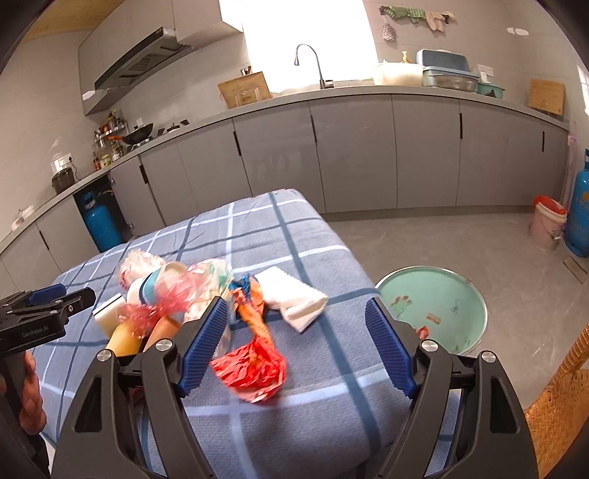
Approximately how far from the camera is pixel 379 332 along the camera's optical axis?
93mm

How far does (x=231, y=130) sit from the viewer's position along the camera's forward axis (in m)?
1.135

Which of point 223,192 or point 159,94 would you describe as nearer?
point 223,192

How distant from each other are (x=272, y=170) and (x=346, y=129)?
46.3cm

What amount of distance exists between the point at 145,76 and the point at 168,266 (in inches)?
91.55

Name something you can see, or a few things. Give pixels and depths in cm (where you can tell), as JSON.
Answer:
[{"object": "red wrapper", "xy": [254, 372], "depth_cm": 16.7}, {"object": "green basin", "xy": [435, 306], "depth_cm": 41.0}, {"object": "trash", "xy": [204, 303]}]

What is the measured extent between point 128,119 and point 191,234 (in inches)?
90.72

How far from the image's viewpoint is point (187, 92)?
149.4 cm

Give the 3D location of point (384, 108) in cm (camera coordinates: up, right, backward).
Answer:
(65.4, 45.0, -94.0)

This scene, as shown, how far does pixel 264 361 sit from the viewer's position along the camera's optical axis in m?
0.177

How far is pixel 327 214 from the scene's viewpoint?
1.351 m

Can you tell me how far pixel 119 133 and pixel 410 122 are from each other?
8.548 ft

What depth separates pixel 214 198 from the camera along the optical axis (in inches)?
55.13

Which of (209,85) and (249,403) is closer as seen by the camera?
(249,403)

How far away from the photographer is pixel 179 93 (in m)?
1.502

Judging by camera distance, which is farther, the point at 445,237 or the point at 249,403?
the point at 445,237

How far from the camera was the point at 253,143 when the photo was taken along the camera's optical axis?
3.820 ft

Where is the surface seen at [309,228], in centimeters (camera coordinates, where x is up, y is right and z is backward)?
(1.9, 2.6, -40.0)
